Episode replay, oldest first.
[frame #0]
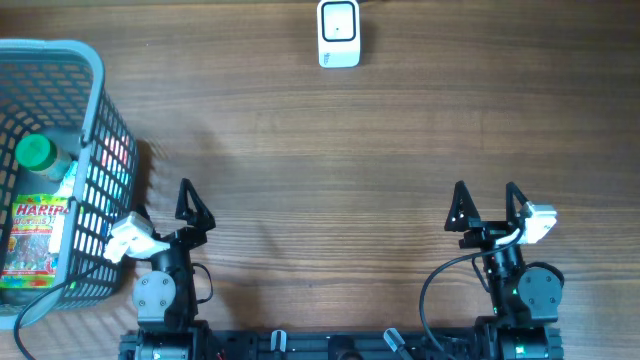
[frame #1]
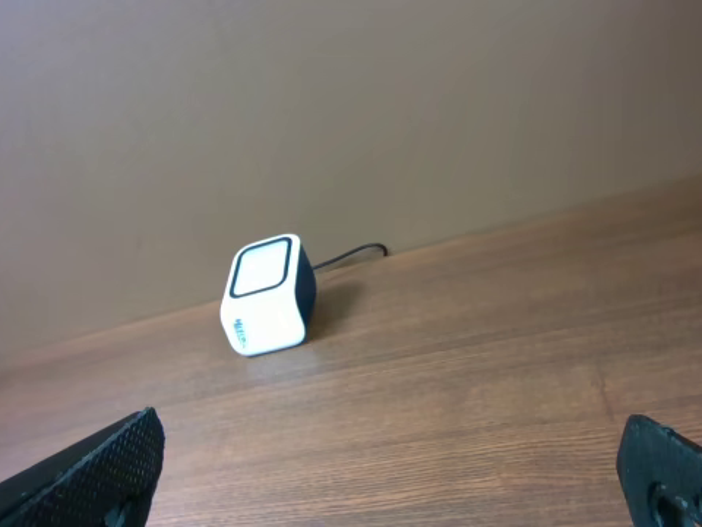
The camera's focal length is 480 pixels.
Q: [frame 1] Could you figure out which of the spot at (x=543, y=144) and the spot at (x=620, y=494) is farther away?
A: The spot at (x=543, y=144).
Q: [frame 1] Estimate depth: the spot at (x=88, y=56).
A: 58.6 cm.
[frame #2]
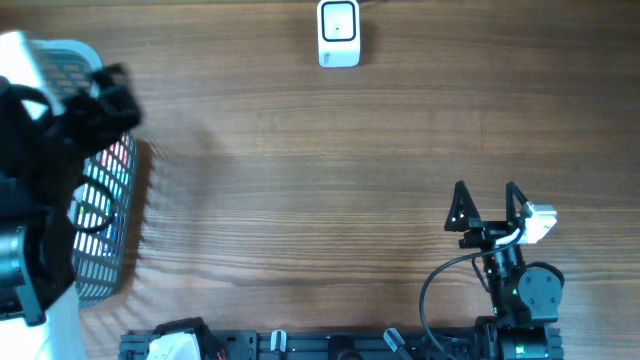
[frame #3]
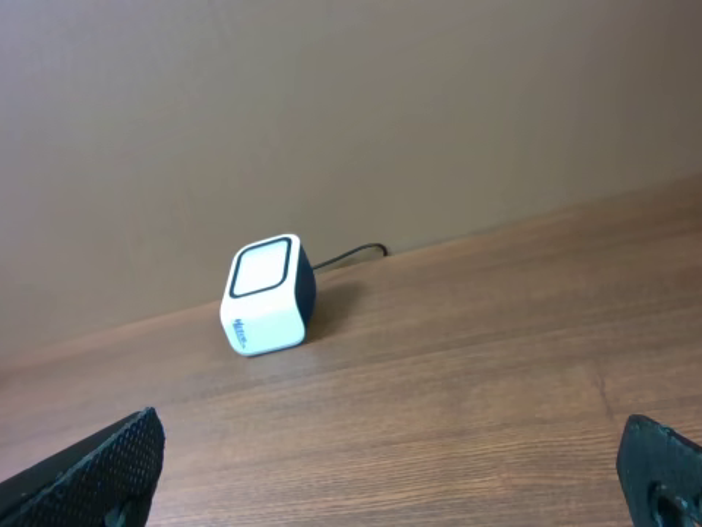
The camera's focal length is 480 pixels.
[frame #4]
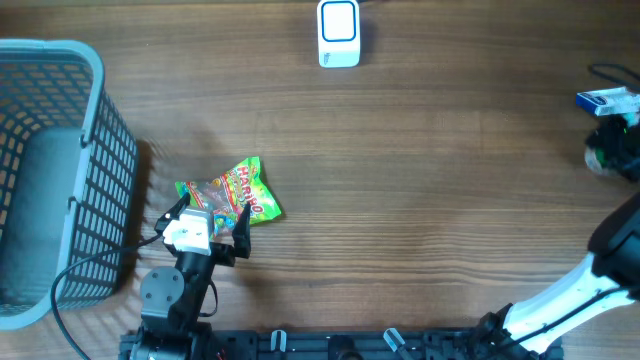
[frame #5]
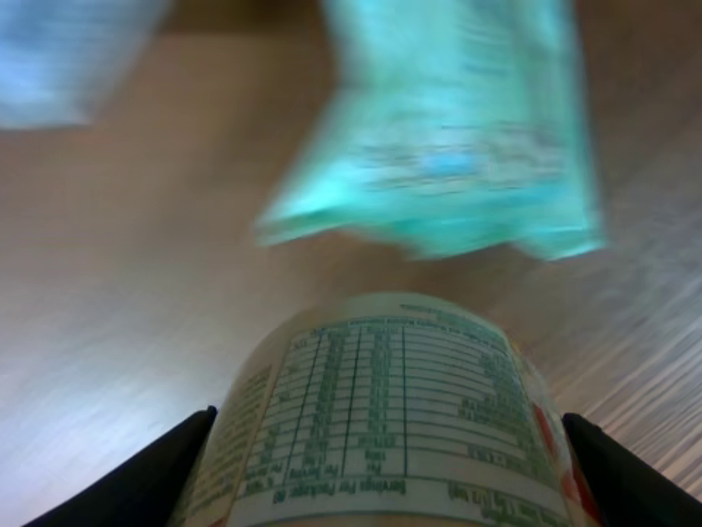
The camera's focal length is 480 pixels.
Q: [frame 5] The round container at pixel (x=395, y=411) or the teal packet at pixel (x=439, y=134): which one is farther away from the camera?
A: The teal packet.
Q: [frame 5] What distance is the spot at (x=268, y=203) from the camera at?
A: 14.8 cm.
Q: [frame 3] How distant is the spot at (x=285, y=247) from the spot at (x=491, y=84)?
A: 30.2 cm.
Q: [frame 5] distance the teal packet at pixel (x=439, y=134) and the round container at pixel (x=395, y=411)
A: 9.0 cm.
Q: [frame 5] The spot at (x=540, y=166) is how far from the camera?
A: 13.3 cm.
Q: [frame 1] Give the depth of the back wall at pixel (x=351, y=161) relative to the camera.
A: 59.6 cm.
